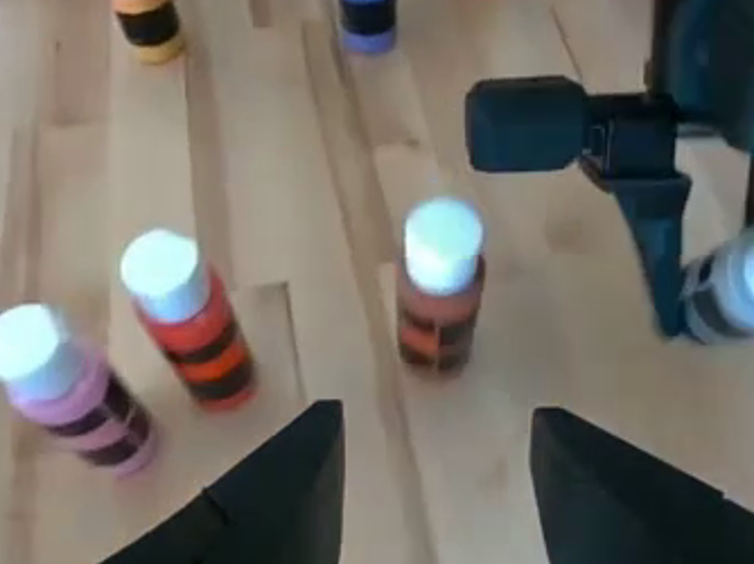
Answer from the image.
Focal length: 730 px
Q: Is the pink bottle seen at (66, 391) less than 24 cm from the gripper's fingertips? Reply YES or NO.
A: YES
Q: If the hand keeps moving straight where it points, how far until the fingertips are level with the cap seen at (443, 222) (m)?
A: 0.153 m
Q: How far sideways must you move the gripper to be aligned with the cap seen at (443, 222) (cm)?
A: Right: 1.4 cm
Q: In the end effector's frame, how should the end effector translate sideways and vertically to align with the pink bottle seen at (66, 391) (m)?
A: Left: 0.115 m, down: 0.056 m
